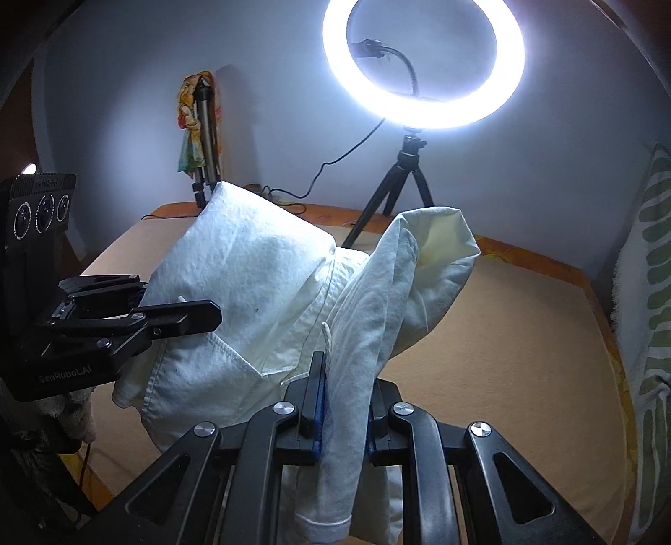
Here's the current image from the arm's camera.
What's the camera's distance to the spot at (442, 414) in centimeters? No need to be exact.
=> 22
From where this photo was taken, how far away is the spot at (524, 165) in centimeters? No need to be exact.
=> 35
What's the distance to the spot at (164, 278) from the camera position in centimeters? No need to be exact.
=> 14
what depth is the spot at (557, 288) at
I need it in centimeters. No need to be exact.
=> 33
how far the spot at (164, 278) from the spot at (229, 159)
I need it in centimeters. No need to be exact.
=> 49
